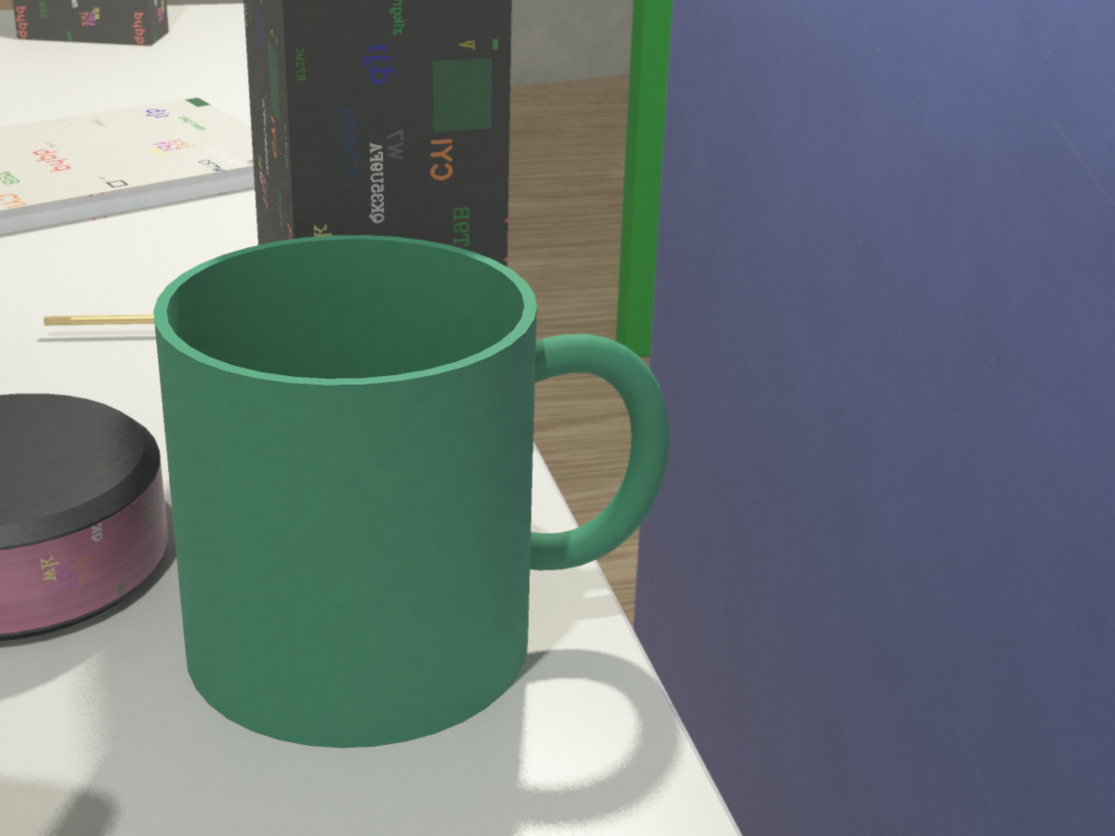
depth of the mug seen at [371, 485]
approx. 348 millimetres
The mug seen at [371, 485] from the point at [567, 552], distance?
approx. 82 millimetres
Tell me how far into the scene the point at [565, 524] sits, measured from the camera.
approx. 476 millimetres
Tell me how far into the scene the point at [567, 552] sits, measured from the camera.
approx. 415 millimetres
How much distance separates the camera from the point at [451, 372]?
approx. 344 millimetres
depth of the point at [35, 445]
approx. 438 millimetres
Find the distance between the point at [354, 666] and the camera.
approx. 370 millimetres
Taking 700 millimetres as the threshold, is the point at [234, 488] beyond it from the camera? Reply YES or NO.
NO
